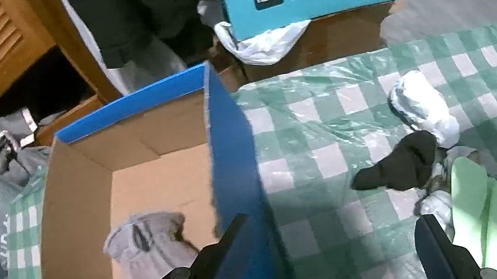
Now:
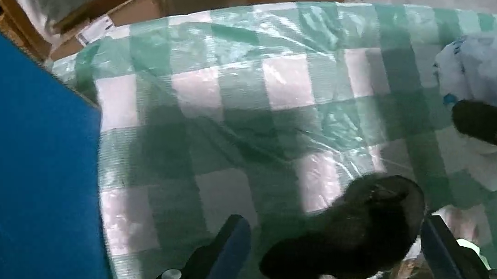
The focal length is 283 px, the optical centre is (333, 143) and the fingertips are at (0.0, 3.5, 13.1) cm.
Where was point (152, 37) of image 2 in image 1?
[271, 87]
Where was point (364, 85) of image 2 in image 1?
[393, 93]
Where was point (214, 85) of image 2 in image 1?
[313, 106]
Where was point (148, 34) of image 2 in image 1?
[268, 86]
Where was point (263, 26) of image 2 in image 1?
[332, 73]
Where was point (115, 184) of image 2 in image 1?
[267, 158]
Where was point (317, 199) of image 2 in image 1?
[378, 154]
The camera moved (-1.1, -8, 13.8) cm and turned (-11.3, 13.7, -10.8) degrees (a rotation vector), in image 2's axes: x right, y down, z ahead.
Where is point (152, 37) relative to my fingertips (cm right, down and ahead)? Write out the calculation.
Same point in image 1: (271, 87)
Lens distortion: too large to triangulate
Depth by eye ≈ 14.6 cm
Right of the camera ≈ -11.6 cm
Down from the camera ≈ -6.8 cm
From the fingertips = (right, down, depth) - fingertips = (-11.6, -6.8, 14.6) - (0.0, 3.5, 13.1) = (-11.6, -10.3, 1.5) cm
If I closed now, would that point be between the fingertips? no
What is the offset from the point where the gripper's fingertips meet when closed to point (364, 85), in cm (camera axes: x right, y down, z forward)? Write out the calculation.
Same point in image 1: (393, 93)
Lens distortion: small
Corrected for the turn = (393, 93) rotated by (11.3, -13.7, 10.8) degrees = (340, 41)
Disparity in y = 41 - 85 = -44 px
Pixels from centre = 41 - 143 = -102 px
Depth = (focal length * move down - pixels from centre * move ahead) / disparity = (283 * (-8) - (-102) * 13.8) / (-44) = (-2264 - (-1407.6)) / (-44) = -856.4 / (-44) = 19.5 cm
Right of the camera ≈ 2.2 cm
Down from the camera ≈ -4.1 cm
From the fingertips = (right, down, depth) - fingertips = (2.2, -4.1, 19.5) - (0.0, 3.5, 13.1) = (2.2, -7.6, 6.4) cm
If I closed now, would that point be between the fingertips? no
